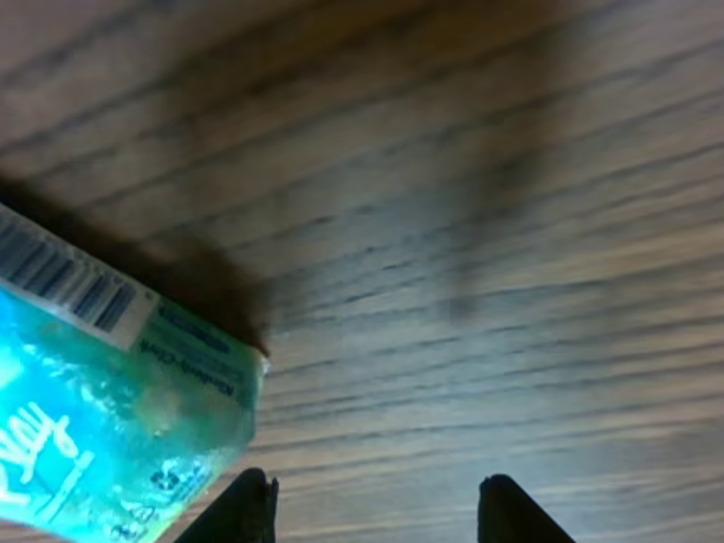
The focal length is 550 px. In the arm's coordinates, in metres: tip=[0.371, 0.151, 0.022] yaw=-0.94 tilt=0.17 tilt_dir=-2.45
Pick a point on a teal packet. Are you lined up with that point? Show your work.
Teal packet: at (57, 395)
Spot straight below the gripper: (390, 383)
Error right in the picture ≈ -0.051 m
Error up in the picture ≈ 0.024 m (measured in the arm's xy plane; from this camera angle, the point appears below the landing spot)
Picture right, in the arm's axes = (cos(yaw), sin(yaw)) = (cos(-0.94), sin(-0.94)) = (0.590, -0.808)
Picture up, in the arm's axes = (-sin(yaw), cos(yaw)) = (0.808, 0.590)
Move = error right * picture right + error up * picture up = -0.051 * (0.590, -0.808) + 0.024 * (0.808, 0.590) = (-0.011, 0.055) m
New position = tip + move = (0.371, 0.151) + (-0.011, 0.055) = (0.360, 0.206) m
Distance to move = sqrt((-0.011)^2 + 0.055^2) = 0.056 m
Lined up (within 0.02 m)? 0.056 >= 0.02, so no
